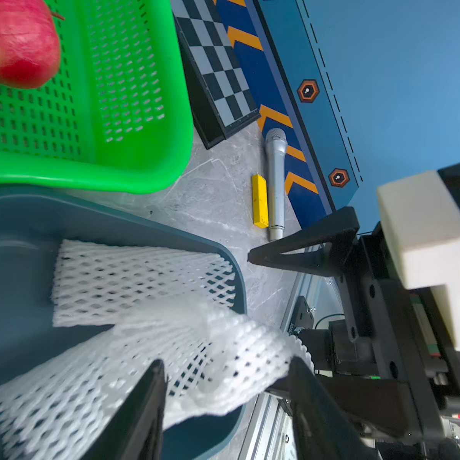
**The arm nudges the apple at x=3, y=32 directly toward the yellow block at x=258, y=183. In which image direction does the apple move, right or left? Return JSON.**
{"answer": "right"}

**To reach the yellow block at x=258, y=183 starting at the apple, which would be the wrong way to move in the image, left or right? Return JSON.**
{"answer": "left"}

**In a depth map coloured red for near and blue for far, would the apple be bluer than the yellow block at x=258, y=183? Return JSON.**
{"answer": "no"}

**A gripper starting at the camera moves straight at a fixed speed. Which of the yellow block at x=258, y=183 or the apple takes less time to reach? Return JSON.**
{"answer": "the apple"}

